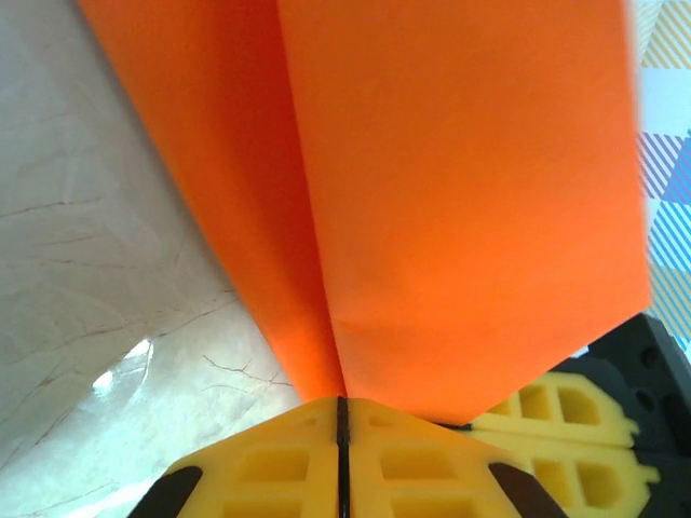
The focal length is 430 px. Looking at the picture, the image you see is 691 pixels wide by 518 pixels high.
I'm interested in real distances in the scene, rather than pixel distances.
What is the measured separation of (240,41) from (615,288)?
0.084 m

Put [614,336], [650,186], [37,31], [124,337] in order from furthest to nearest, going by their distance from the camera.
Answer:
[650,186] > [614,336] > [124,337] > [37,31]

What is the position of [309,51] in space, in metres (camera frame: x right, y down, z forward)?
(-0.005, -0.032, 0.065)

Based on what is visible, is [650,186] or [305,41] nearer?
[305,41]

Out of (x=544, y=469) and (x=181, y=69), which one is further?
(x=544, y=469)

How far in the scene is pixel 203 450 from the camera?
68 millimetres

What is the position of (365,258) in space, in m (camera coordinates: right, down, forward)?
(0.005, 0.000, 0.084)

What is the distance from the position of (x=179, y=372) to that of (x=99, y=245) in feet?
0.125

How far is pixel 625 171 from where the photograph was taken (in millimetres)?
69

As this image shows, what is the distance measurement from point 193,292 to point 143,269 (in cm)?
1.5

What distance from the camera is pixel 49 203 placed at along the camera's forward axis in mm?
68

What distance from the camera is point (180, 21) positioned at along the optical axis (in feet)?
0.228

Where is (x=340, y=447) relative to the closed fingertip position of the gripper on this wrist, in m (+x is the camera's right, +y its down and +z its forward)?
(-0.001, -0.003, -0.020)

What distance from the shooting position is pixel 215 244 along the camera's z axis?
9.5 cm

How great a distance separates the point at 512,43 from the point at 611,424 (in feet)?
0.332

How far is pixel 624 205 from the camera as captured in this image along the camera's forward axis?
0.072 metres

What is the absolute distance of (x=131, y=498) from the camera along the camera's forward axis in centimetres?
10.0

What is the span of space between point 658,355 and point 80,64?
0.163 meters

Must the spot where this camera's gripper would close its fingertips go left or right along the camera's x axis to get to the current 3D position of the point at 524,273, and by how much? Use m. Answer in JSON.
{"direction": "right", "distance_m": 0.035}

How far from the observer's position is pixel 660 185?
585 mm

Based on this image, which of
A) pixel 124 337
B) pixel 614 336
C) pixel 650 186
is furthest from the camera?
pixel 650 186

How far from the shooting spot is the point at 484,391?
0.334 ft

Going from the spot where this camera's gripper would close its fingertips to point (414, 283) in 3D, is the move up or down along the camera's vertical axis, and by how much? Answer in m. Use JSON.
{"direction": "up", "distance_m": 0.031}

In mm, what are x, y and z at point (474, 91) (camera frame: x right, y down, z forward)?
(21, -27, 66)

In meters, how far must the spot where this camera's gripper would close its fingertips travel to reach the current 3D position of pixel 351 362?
0.013

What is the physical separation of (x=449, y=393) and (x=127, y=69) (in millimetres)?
94

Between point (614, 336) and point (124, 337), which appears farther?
point (614, 336)
